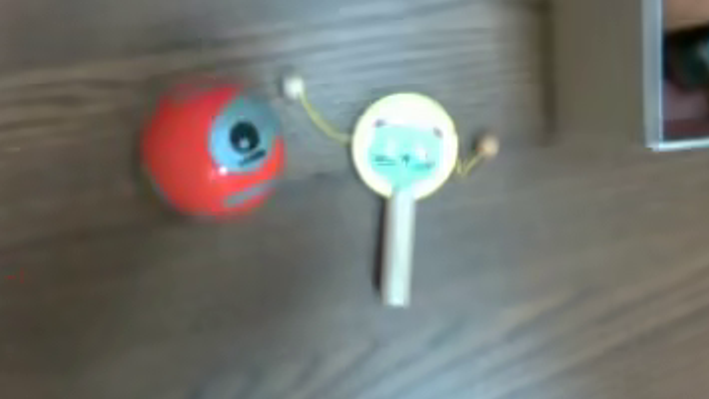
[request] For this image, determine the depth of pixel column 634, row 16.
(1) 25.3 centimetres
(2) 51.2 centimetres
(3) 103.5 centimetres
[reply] (1) 25.3 centimetres
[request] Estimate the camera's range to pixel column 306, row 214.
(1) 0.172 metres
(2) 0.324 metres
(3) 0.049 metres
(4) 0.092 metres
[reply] (2) 0.324 metres
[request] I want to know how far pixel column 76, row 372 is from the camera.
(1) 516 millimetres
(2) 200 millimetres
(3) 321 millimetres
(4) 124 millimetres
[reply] (3) 321 millimetres
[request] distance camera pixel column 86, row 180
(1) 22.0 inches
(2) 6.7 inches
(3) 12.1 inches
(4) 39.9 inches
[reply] (3) 12.1 inches
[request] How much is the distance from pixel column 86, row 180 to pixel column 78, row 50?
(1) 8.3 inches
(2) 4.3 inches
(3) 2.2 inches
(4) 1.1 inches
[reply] (3) 2.2 inches
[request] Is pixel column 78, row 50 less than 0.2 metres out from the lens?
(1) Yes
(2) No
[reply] (2) No
